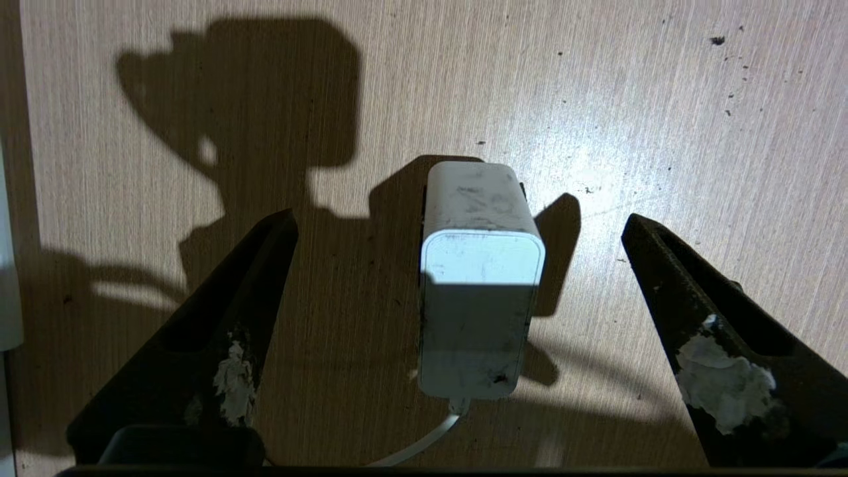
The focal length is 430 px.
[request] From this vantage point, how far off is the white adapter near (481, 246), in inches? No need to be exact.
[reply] About 4 inches.
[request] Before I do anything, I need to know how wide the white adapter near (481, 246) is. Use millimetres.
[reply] About 27 millimetres.
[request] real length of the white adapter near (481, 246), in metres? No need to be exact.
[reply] About 0.06 metres.
